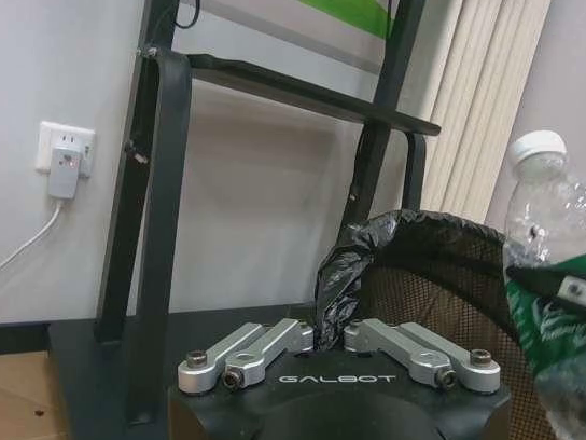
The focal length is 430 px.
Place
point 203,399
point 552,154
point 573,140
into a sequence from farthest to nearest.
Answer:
1. point 573,140
2. point 552,154
3. point 203,399

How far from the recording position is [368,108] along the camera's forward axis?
0.680m

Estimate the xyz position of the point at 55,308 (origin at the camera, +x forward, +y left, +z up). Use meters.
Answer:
(0.812, 0.453, -0.170)

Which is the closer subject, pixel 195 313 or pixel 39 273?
pixel 39 273

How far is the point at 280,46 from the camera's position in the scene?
2.913ft

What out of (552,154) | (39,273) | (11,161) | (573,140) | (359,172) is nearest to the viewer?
(552,154)

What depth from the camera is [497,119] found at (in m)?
1.101

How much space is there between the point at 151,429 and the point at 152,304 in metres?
0.172

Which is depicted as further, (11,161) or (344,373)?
(11,161)

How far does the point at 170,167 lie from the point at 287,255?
54.4 cm

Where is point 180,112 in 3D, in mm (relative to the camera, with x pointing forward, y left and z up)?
(561, 149, 142)

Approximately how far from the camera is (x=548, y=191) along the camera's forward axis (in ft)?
0.773

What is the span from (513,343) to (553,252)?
8.3 cm

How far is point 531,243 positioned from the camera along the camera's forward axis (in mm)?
226

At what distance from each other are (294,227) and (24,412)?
63.8 centimetres

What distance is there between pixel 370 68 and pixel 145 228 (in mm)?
712

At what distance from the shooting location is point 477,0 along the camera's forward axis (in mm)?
946

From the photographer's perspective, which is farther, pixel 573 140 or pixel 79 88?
pixel 573 140

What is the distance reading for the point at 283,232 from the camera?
1036 mm

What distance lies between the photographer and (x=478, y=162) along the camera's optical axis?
111.4 centimetres

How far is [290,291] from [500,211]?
2.119 ft

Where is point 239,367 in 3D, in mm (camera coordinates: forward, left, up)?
(148, 19, -51)

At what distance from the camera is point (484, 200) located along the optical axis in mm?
1178
